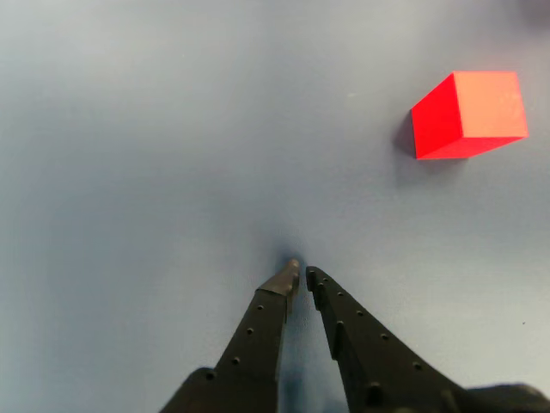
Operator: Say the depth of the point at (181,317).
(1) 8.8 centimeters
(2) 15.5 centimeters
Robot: 2
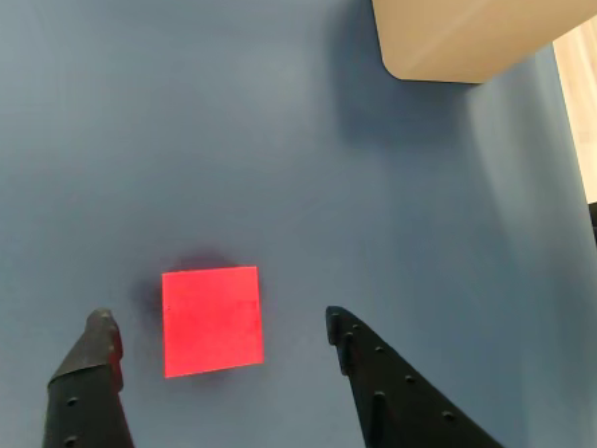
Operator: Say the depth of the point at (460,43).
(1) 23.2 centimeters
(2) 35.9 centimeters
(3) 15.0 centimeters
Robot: 1
